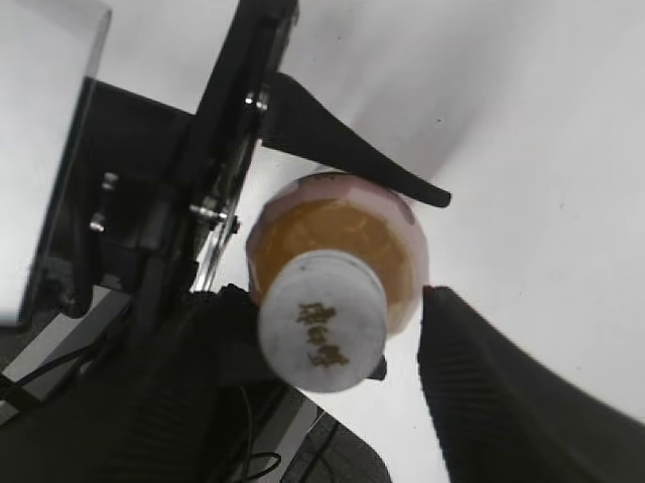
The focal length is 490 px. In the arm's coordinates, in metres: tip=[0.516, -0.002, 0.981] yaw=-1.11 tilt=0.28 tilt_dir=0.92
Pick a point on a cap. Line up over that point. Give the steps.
Cap: pixel (323, 320)
Where the gripper would land: (320, 327)
Gap right in the picture ≈ 0.002 m
Gap up in the picture ≈ 0.004 m
Picture right, in the arm's axes = (cos(yaw), sin(yaw)) = (cos(-1.11), sin(-1.11)) = (0.445, -0.896)
Picture up, in the arm's axes = (-sin(yaw), cos(yaw)) = (0.896, 0.445)
Move = gap right · picture right + gap up · picture up = 0.002 · (0.445, -0.896) + 0.004 · (0.896, 0.445) = (0.004, 0.000) m
New position = tip + move = (0.516, -0.002) + (0.004, 0.000) = (0.520, -0.002) m
Length of the move = √(0.004² + 0.000²) = 0.004 m
Already lined up (within 0.02 m)? 0.004 < 0.02, so yes
